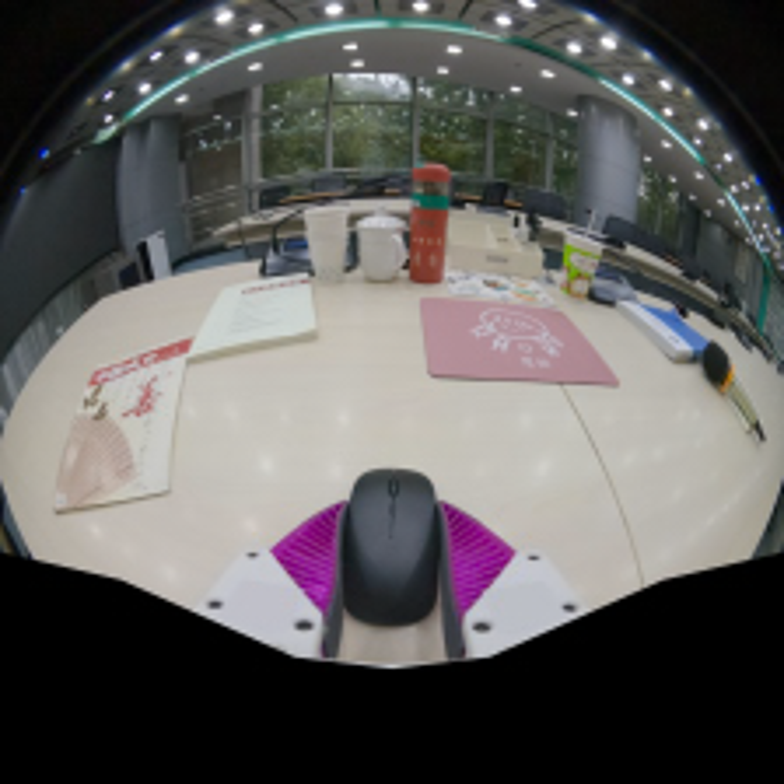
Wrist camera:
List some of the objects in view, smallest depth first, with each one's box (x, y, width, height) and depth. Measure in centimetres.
1. pink mouse pad: [420, 298, 200, 87], 37.7 cm
2. red bottle: [410, 164, 42, 120], 41.7 cm
3. white cup: [304, 206, 46, 78], 45.1 cm
4. white lidded mug: [357, 210, 49, 74], 48.5 cm
5. beige storage box: [448, 210, 94, 70], 60.6 cm

